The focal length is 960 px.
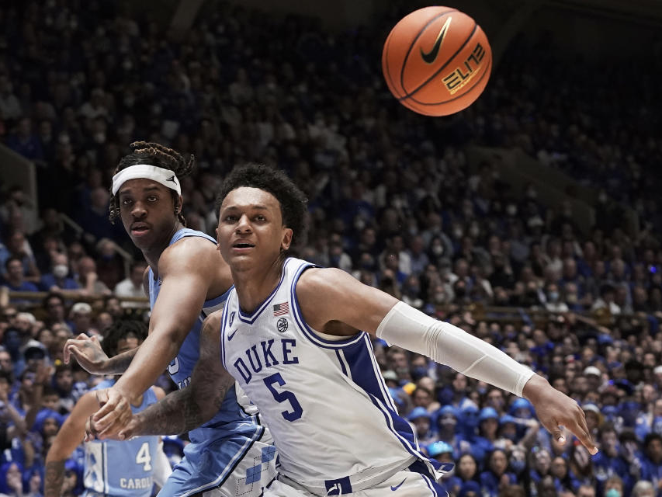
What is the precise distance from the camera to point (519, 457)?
8311 mm

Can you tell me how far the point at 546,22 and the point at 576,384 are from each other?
11.1 metres

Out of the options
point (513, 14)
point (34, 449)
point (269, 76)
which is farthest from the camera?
point (513, 14)

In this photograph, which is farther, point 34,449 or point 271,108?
point 271,108

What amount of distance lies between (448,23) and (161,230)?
3.47 meters

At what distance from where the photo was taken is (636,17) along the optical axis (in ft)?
59.0

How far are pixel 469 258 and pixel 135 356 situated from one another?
9631mm

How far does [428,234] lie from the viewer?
12.3 m

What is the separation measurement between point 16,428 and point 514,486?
3866mm

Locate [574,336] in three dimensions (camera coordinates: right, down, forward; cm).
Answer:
(288, 104, 1132)

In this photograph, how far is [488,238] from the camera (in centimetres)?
1309

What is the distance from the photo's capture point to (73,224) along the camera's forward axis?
386 inches

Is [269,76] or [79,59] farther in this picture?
[269,76]

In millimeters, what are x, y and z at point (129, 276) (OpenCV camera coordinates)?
(-1940, 273, 9305)

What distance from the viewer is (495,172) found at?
50.1ft

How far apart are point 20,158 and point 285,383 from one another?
8.17m

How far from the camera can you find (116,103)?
37.9 ft

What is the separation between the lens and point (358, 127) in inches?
556

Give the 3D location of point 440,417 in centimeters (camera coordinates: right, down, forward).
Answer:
(95, 146, 831)

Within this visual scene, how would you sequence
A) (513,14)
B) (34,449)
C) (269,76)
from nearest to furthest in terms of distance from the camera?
(34,449), (269,76), (513,14)

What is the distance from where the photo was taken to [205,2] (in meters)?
14.7

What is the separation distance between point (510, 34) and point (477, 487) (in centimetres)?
1106
